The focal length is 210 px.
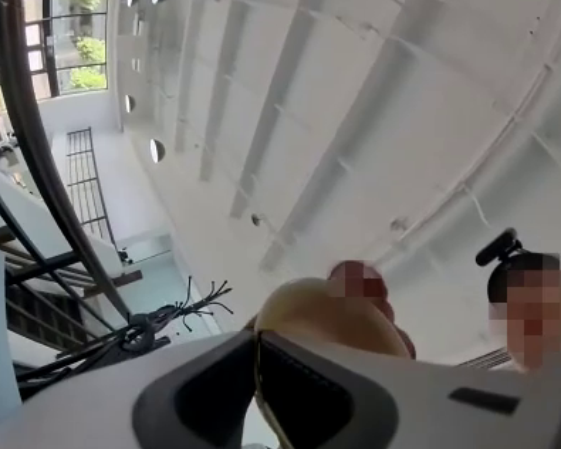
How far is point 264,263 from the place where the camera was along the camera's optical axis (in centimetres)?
411.2

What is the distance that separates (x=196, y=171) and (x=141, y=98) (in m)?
3.062

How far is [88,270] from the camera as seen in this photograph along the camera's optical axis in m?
0.785

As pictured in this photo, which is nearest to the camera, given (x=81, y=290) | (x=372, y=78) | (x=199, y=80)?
(x=372, y=78)

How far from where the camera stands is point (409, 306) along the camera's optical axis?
225.0cm

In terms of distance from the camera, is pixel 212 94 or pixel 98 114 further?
pixel 98 114

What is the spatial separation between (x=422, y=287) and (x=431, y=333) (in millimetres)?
582

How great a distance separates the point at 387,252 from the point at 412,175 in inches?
33.52

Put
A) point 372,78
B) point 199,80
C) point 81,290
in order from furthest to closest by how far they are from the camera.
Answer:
point 199,80
point 81,290
point 372,78

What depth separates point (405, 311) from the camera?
7.552ft

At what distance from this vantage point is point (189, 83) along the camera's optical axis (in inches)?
165.62

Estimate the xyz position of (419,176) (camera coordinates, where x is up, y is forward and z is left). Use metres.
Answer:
(0.451, 1.908, -1.333)

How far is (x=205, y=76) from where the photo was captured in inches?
149.21

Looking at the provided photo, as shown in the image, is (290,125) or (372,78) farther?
(290,125)

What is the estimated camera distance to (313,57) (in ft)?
7.720

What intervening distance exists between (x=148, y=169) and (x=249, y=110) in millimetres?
3064

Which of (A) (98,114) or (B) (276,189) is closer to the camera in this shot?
(B) (276,189)

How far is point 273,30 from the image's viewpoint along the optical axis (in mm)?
2523

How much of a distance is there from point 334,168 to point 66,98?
6.998m

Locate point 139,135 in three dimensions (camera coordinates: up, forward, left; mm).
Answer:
(2632, 5213, 3999)

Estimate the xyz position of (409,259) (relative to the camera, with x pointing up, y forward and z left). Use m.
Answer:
(-0.356, 2.131, -1.361)

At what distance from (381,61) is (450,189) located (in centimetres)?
134.4

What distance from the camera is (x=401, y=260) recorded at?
7.235 feet
